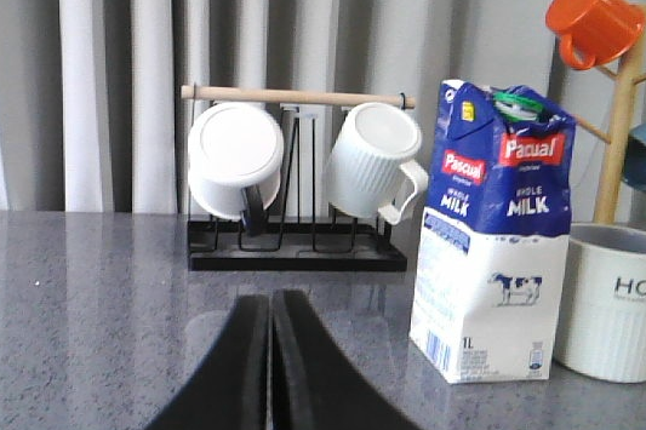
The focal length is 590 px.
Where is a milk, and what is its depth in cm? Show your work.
Position in the image: (495, 238)
Opposite edges: (420, 227), (567, 244)
Span in pixels = √((567 - 420)² + (244 - 227)²) = 148 px
Actual span ≈ 9.8 cm
Depth = focal length × actual span / span in pixels = 590 × 9.8 / 148 = 39.1 cm
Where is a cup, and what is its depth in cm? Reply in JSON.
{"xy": [619, 302], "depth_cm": 40.9}
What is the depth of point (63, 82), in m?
0.719
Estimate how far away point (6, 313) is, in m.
0.478
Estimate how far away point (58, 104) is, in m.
0.759
